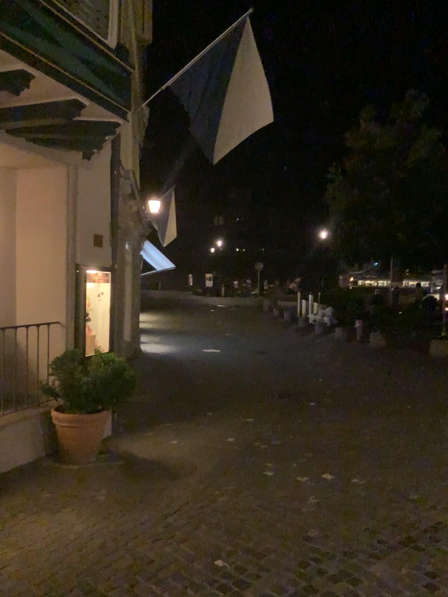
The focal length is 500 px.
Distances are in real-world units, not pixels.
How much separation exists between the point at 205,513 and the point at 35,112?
129 inches

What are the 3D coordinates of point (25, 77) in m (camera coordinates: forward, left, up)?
(3.37, 1.34, 1.46)

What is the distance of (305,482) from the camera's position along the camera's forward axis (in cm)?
430

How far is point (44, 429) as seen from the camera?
483cm

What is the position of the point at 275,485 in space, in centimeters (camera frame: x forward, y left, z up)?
(423, -45, -165)

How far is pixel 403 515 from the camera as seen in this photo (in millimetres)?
3730

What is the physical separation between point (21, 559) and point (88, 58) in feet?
11.3

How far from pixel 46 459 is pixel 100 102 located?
3.24m

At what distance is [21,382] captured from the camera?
15.6ft

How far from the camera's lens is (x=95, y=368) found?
4684 millimetres

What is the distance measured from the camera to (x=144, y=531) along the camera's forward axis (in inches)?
131

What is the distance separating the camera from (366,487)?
4219mm

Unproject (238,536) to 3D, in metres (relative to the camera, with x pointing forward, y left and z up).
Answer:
(3.31, -0.10, -1.63)

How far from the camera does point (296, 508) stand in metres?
3.78

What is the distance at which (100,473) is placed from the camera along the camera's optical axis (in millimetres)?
4375
